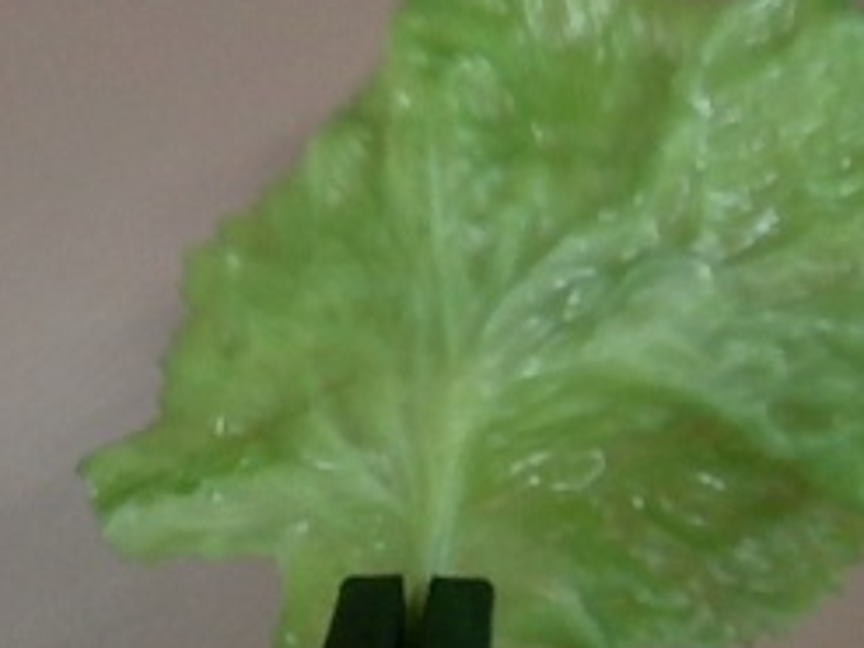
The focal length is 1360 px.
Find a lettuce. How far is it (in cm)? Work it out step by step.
Position in the image: (592, 331)
Edge pixels: (324, 126), (832, 592)
Apparent span = √((832 − 324)² + (592 − 126)²) = 689 px
Real span ≈ 9.7 cm
Distance from the camera = focal length × real span ÷ apparent span = 1360 × 9.7 ÷ 689 = 19.1 cm
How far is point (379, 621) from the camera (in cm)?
15.0
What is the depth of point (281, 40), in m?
0.30
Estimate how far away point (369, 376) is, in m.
0.18
